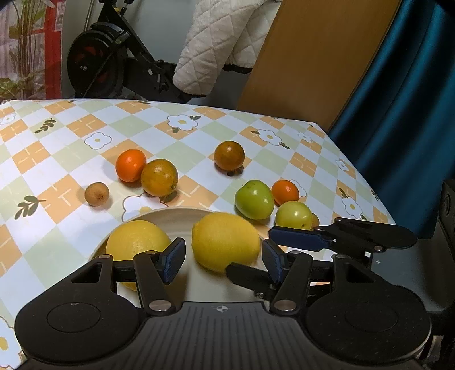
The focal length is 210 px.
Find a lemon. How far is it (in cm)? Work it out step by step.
Pixel: (225, 242)
Opposite edges: (216, 212), (231, 262)
Size in the image = √((231 - 216)² + (262 - 212)²) = 52 px
Real size ≈ 4.2 cm
Distance = focal length × real size / size in the image = 210 × 4.2 / 52 = 17.0 cm
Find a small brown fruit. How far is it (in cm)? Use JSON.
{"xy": [96, 194], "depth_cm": 19.6}
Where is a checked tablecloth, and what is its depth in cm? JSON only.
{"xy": [71, 136], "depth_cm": 26.1}
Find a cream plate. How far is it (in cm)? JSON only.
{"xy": [173, 217], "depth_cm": 21.0}
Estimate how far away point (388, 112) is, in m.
0.437
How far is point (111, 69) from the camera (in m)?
0.876
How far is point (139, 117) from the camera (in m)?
0.341
